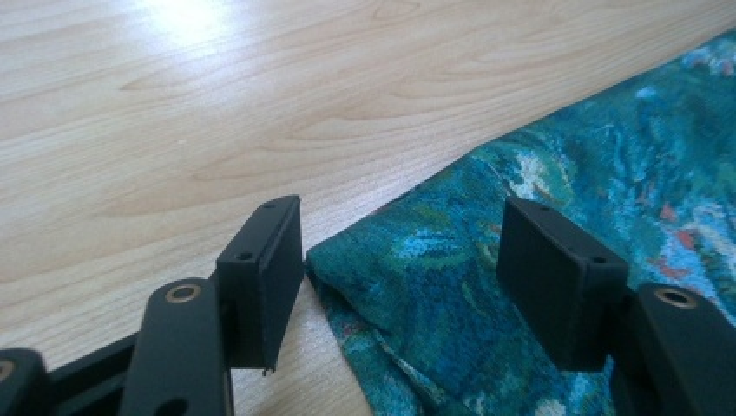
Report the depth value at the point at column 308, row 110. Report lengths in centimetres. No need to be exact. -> About 16cm.
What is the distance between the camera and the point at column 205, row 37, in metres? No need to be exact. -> About 0.18m.
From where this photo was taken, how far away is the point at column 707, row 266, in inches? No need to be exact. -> About 6in.
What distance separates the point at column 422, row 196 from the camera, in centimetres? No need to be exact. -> About 12cm.
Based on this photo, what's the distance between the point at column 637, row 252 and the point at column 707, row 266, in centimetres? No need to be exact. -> About 3cm.
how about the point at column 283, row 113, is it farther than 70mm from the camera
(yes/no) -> Yes.
